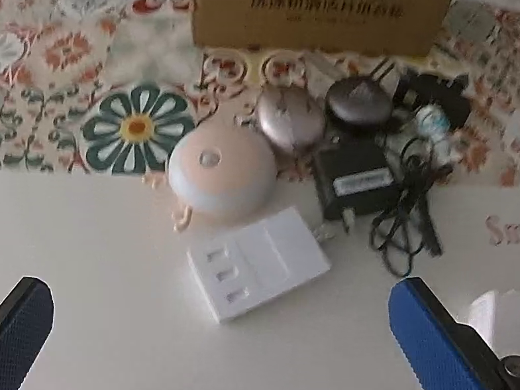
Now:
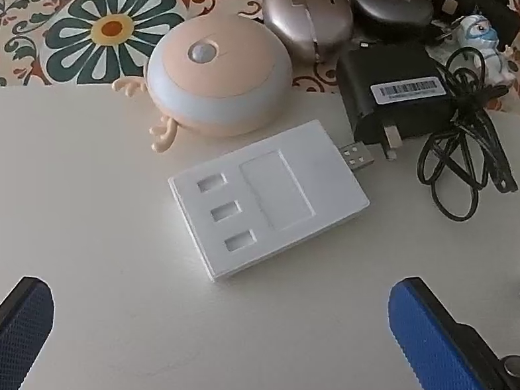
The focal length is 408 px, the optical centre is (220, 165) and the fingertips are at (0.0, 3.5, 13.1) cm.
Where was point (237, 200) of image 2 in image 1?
[236, 267]
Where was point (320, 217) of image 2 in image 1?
[294, 277]
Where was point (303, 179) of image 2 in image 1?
[282, 251]
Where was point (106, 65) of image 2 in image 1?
[134, 159]
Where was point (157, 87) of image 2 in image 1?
[176, 183]
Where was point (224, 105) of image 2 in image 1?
[225, 198]
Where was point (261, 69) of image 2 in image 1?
[252, 171]
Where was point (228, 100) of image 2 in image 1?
[229, 194]
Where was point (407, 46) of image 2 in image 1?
[367, 141]
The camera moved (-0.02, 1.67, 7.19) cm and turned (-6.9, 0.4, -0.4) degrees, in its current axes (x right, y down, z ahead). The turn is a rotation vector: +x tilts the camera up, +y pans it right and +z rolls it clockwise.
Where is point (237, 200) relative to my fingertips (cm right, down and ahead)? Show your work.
In image 1: (236, 267)
Lens distortion: too large to triangulate
Depth ≈ 16.8 cm
Right of the camera = (x − centre x) × depth / focal length = (237 − 220) × 16.8 / 408 = 0.7 cm
Down from the camera = (y − centre y) × depth / focal length = (200 − 165) × 16.8 / 408 = 1.4 cm
Offset = (right, down, depth) − fingertips = (0.7, 1.4, 16.8) − (0.0, 3.5, 13.1) = (0.7, -2.1, 3.7) cm
Between the fingers? no
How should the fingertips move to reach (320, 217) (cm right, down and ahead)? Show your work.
In image 1: (294, 277)
Lens distortion: small
Without the rotation = (294, 277) rotated by (6.9, -0.4, 0.4) degrees = (289, 226)
Parallax in x = 289 − 320 = -31 px
Pixels from centre = 289 − 220 = 69 px
Depth = (focal length × move right − pixels from centre × move ahead) / parallax = (408 × (-0.02) − 69 × 7.19) / (-31) = (-8.16 − 496.11) / (-31) = -504.27 / (-31) = 16.3 cm
Right of the camera = (x − centre x) × depth / focal length = (320 − 220) × 16.3 / 408 = 4.0 cm
Down from the camera = (y − centre y) × depth / focal length = (217 − 165) × 16.3 / 408 = 2.1 cm
Offset = (right, down, depth) − fingertips = (4.0, 2.1, 16.3) − (0.0, 3.5, 13.1) = (4.0, -1.4, 3.2) cm
Between the fingers? no
